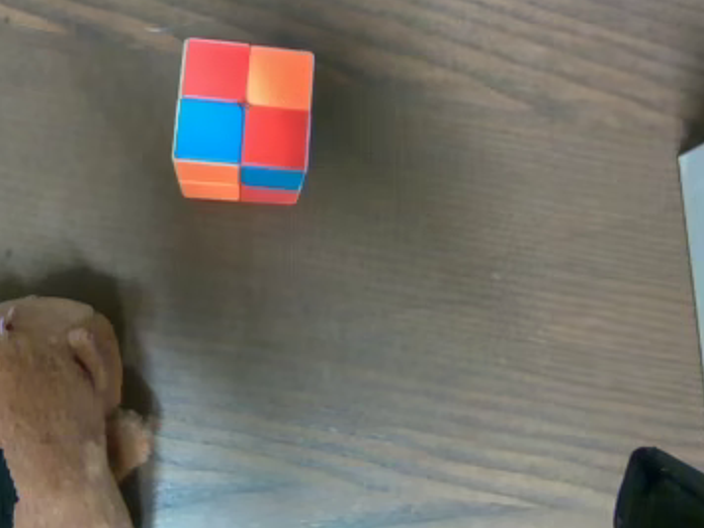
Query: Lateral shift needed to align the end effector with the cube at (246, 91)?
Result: 0.9 in to the left.
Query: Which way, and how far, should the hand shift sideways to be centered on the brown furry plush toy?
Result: 3.4 in to the left.
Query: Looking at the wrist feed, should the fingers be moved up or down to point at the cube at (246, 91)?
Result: Up.
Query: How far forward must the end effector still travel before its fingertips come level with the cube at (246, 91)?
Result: Approx. 6.8 in.
